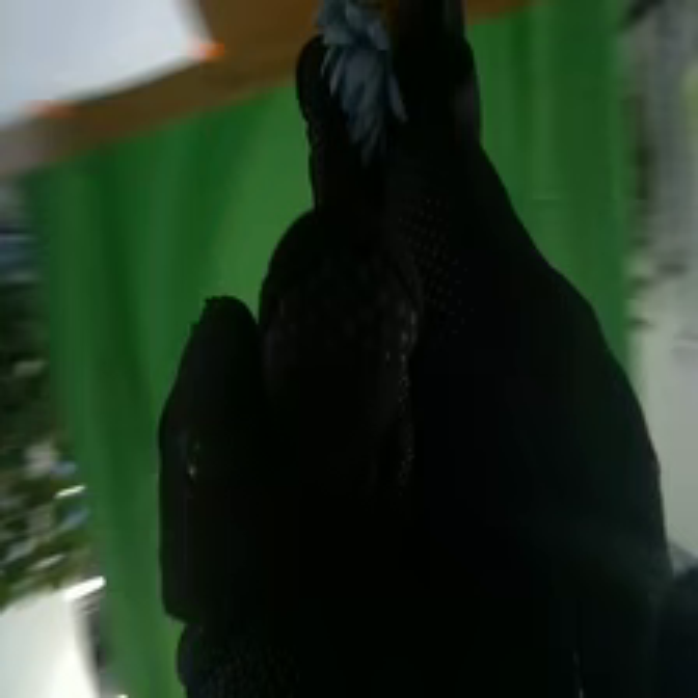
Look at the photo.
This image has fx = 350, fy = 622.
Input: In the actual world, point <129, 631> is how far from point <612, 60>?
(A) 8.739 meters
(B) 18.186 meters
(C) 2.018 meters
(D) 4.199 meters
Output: (C)
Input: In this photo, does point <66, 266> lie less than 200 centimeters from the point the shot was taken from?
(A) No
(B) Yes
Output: (B)
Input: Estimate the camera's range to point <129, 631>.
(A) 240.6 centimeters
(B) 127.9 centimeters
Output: (B)
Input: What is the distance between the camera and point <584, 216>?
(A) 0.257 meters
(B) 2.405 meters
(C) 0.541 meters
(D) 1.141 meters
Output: (D)
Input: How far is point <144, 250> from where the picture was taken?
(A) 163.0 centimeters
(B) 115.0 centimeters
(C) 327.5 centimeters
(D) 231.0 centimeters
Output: (B)
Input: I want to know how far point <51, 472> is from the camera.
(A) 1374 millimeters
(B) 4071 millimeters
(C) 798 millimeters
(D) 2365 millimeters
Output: (D)
